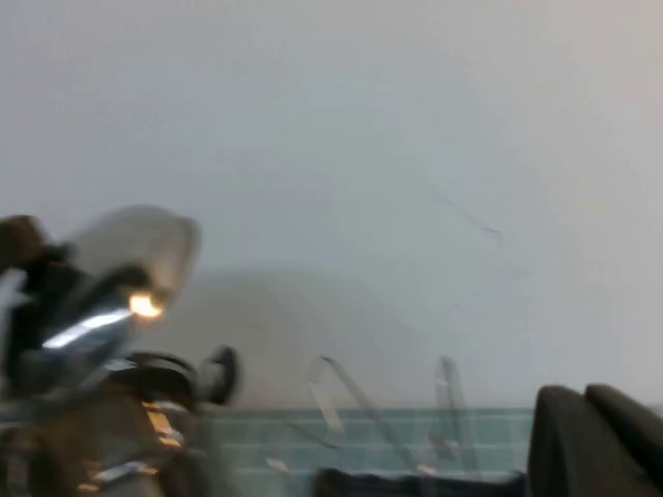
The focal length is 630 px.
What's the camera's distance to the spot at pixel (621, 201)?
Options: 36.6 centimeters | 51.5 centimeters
51.5 centimeters
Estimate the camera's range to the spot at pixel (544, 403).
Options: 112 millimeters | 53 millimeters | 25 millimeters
112 millimeters
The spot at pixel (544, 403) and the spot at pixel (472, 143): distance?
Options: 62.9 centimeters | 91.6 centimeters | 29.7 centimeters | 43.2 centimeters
43.2 centimeters
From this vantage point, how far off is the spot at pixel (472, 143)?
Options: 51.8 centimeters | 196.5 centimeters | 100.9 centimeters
51.8 centimeters
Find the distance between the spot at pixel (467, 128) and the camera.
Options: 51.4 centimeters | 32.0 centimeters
51.4 centimeters
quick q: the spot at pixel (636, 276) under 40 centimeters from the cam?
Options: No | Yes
No
